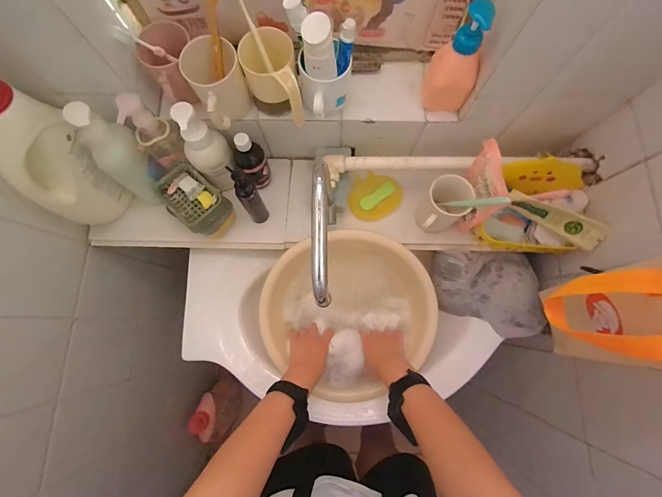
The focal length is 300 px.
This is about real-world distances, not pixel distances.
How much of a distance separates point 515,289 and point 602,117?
32.4cm

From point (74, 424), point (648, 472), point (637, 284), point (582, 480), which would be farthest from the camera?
point (74, 424)

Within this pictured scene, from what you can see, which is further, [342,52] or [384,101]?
[384,101]

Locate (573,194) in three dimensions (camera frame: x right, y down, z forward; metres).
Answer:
(0.451, -0.099, 0.552)

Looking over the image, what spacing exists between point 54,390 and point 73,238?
0.932ft

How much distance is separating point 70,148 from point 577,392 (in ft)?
3.21

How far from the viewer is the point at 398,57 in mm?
528

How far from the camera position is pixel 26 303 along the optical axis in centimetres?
50.6

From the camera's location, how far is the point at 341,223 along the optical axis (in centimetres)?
59.7

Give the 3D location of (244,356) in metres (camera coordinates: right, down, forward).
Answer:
(-0.168, 0.211, 0.577)

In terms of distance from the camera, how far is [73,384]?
0.58 metres

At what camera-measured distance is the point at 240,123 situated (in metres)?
0.52

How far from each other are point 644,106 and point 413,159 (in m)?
0.33

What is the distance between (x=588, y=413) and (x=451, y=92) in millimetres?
613

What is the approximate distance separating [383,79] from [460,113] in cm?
14.6

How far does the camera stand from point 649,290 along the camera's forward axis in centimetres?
29.9

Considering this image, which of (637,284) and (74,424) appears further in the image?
(74,424)

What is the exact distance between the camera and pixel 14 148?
1.367 feet

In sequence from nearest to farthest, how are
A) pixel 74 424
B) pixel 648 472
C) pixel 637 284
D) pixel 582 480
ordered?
pixel 637 284
pixel 648 472
pixel 582 480
pixel 74 424

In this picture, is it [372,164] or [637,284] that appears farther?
[372,164]

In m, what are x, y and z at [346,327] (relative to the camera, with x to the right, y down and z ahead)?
(0.032, 0.165, 0.617)

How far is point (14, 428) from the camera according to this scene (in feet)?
1.58

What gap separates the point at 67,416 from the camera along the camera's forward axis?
57.7 cm
